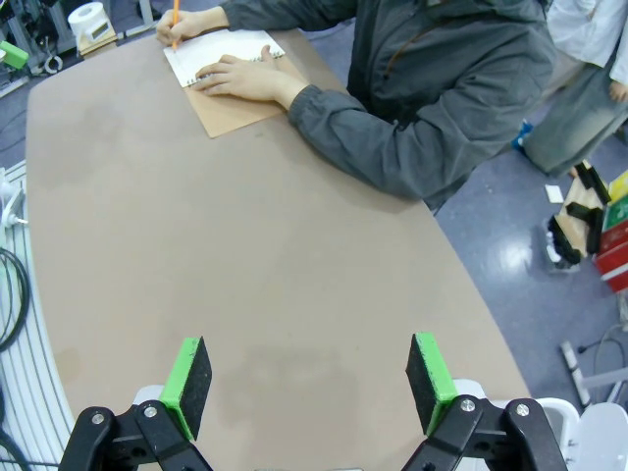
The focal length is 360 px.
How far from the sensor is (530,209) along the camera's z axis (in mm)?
1700

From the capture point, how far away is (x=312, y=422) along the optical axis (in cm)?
40.1

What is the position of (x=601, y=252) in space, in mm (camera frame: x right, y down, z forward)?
(1675, 40, 1599)

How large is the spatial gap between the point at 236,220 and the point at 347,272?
0.552 ft

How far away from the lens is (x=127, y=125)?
0.523 m

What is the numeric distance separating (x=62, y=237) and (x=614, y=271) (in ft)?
7.847

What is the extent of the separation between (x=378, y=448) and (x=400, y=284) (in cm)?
22.5

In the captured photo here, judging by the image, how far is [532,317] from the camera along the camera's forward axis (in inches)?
58.04

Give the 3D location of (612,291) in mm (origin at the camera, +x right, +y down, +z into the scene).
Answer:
(1816, 280, 1604)

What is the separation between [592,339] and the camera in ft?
4.847

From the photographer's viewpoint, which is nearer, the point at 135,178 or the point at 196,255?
the point at 196,255

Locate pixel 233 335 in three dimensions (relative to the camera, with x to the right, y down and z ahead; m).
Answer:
(-0.100, 0.111, 0.427)

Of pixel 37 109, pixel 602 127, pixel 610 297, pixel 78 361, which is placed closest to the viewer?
pixel 78 361

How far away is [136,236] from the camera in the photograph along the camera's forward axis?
45.6 centimetres

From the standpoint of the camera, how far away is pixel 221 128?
540 millimetres

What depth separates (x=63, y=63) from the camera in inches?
63.06

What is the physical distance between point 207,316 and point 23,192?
0.571 meters

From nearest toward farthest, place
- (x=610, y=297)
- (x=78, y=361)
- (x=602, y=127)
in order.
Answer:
(x=78, y=361) → (x=602, y=127) → (x=610, y=297)

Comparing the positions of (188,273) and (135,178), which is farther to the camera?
(135,178)

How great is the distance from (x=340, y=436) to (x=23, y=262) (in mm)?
672

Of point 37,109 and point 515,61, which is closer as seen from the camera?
point 515,61

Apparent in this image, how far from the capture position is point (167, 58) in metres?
0.592

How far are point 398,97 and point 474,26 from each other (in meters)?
0.195
